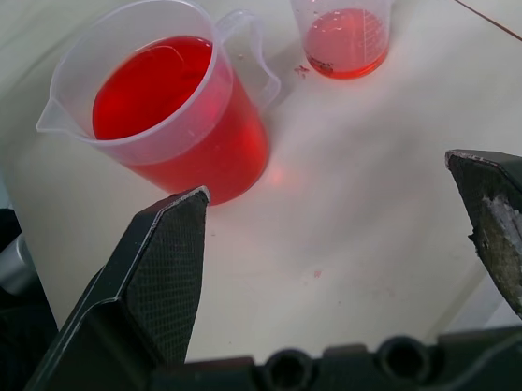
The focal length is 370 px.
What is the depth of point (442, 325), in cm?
19.6
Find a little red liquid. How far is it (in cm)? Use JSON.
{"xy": [343, 51], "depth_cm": 25.2}
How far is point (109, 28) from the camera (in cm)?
19.6
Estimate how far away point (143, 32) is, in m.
0.207
